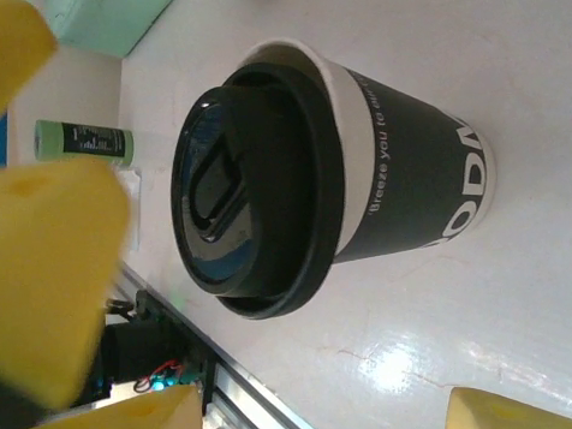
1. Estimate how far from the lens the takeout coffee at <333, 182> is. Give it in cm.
13.6 cm
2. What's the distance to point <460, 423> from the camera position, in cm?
8.1 cm
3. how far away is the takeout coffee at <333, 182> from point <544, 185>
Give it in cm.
11.4 cm
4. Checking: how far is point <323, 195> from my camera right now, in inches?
5.3 in
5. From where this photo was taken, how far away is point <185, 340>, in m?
0.476 m
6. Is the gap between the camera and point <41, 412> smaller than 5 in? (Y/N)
Y
